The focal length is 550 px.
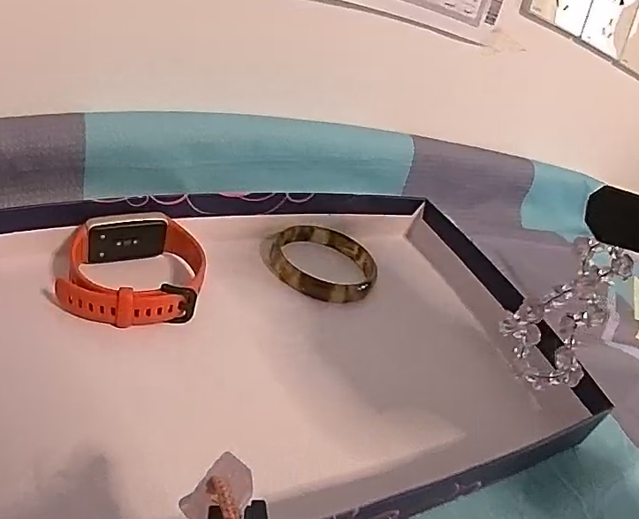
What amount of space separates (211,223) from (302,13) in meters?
0.167

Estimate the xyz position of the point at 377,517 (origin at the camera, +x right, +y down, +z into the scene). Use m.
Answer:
(0.022, 0.086, 0.170)

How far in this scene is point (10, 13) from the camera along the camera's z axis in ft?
0.834

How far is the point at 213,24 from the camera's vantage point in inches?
12.69

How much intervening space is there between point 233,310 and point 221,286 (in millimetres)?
18

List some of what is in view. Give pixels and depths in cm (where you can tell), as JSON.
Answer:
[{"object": "orange watch", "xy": [130, 271], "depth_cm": 25.9}, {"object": "box", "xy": [492, 271], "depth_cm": 32.4}, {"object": "clear bead bracelet", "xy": [559, 324]}, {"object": "tortoiseshell bangle", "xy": [324, 263]}, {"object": "pink braided bracelet", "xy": [227, 506]}]

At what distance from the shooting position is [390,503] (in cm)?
16.6

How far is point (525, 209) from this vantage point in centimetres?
54.7

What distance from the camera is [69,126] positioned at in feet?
0.977

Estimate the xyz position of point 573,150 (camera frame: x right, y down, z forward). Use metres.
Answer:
(0.292, -0.137, 0.573)

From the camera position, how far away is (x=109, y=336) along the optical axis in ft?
0.722

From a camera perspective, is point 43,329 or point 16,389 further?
point 43,329

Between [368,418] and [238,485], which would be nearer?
[238,485]

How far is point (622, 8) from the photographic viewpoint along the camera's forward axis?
46.7 cm

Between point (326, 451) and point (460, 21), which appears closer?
point (326, 451)

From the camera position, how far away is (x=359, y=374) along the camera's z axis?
0.819 feet

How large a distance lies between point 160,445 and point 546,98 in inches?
19.40

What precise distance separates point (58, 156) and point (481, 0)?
343mm
